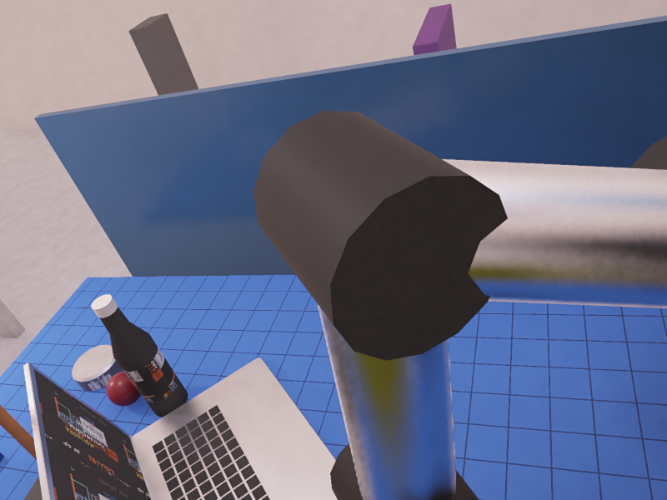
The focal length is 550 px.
Depth-wise, which is further back, the bottle near (141, 359) or the can near (95, 368)?
Options: the bottle | the can

the can

Compare the depth of the ball near (122, 390) and the surface at (509, 190). Which is farther?
Options: the ball near (122, 390) | the surface at (509, 190)

the ball near (122, 390)

Tell me how far into the scene the surface at (197, 197) sits, measured from the camera.
Options: 264.6 centimeters | 120.5 centimeters

120.5 centimeters

From this vantage point, how far off is the surface at (353, 190)?
Options: 26.3 centimeters | 101.8 centimeters | 51.7 centimeters | 13.3 centimeters

26.3 centimeters

Can you tell how far the surface at (137, 362) is from the camera?
Options: 47.0 centimeters | 141.5 centimeters | 81.5 centimeters

81.5 centimeters

How far is the surface at (338, 421) from where the picture was taken?
Options: 118.2 centimeters | 79.9 centimeters

79.9 centimeters

